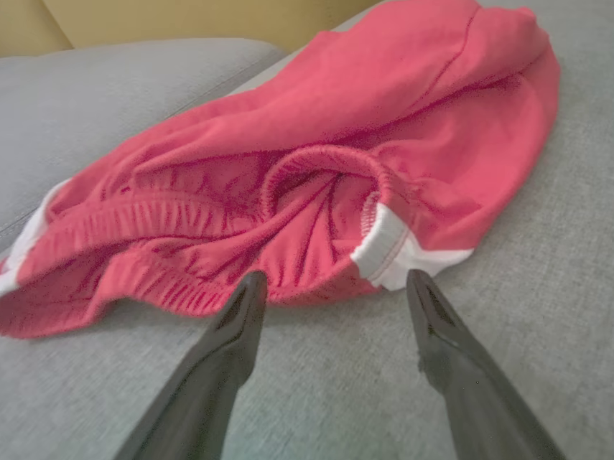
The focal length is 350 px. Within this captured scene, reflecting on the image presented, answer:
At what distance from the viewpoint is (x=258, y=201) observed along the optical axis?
0.525ft

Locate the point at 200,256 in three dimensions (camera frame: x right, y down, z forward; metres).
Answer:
(-0.042, 0.011, 0.143)

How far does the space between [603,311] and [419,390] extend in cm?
6.5

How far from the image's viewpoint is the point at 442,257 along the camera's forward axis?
0.385 ft

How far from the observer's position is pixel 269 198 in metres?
0.157

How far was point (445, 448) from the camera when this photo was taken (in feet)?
0.281

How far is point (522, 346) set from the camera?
99 millimetres

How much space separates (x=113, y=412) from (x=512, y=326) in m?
0.140

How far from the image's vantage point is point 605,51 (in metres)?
0.213

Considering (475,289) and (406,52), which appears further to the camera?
(406,52)

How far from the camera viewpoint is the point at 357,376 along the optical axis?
107 millimetres

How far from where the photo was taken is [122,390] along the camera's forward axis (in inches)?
5.07

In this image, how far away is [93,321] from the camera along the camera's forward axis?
0.508 feet

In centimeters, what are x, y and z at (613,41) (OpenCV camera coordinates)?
(20.6, -12.9, 22.0)

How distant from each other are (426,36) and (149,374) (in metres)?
0.184

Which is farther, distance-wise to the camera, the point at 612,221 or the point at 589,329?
the point at 612,221

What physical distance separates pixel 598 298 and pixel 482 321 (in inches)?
1.53

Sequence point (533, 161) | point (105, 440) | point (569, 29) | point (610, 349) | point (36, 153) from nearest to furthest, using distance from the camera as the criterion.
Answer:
point (610, 349)
point (105, 440)
point (533, 161)
point (569, 29)
point (36, 153)

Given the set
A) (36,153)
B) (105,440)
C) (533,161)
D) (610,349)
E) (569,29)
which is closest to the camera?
(610,349)

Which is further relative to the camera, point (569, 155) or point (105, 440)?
point (569, 155)

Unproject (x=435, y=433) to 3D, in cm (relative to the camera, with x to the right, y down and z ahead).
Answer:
(3.5, 5.6, 8.9)

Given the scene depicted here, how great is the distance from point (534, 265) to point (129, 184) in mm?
162
